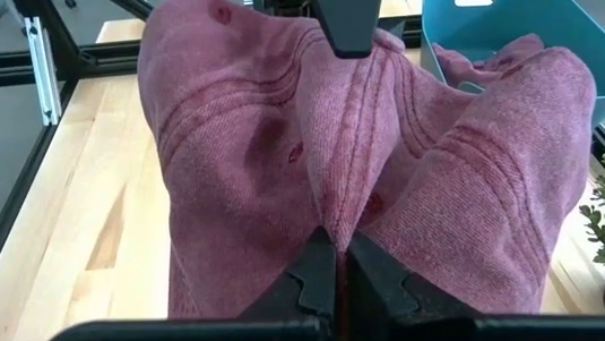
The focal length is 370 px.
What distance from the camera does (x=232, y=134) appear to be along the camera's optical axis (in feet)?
0.398

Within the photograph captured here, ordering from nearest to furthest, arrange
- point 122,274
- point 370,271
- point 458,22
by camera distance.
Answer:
point 370,271 → point 122,274 → point 458,22

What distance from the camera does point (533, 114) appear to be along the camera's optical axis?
110 mm

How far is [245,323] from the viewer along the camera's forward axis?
0.035 metres

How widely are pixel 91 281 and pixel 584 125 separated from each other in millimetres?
431

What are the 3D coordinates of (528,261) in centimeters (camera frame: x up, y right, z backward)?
(-2.6, 6.5, -10.4)

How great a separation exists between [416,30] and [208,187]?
624 millimetres

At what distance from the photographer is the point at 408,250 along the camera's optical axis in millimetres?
97

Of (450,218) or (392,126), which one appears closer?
(450,218)

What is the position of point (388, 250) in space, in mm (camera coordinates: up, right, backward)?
(-22, 23, -98)

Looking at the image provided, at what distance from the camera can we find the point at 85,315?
1.177ft

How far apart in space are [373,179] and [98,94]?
606 mm

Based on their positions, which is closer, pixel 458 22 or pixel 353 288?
pixel 353 288

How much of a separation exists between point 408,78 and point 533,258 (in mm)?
70

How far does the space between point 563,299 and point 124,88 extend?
64.8 cm

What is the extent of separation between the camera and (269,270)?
4.30 inches

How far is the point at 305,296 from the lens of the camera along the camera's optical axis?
0.210 feet

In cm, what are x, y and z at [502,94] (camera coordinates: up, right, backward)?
(2.4, 6.4, -11.7)

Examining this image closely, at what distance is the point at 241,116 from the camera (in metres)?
0.124

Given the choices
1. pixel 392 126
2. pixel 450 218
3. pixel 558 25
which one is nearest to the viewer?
pixel 450 218

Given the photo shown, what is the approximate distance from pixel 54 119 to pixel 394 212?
0.602 meters

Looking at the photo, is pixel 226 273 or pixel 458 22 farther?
pixel 458 22

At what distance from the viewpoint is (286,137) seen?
126 mm
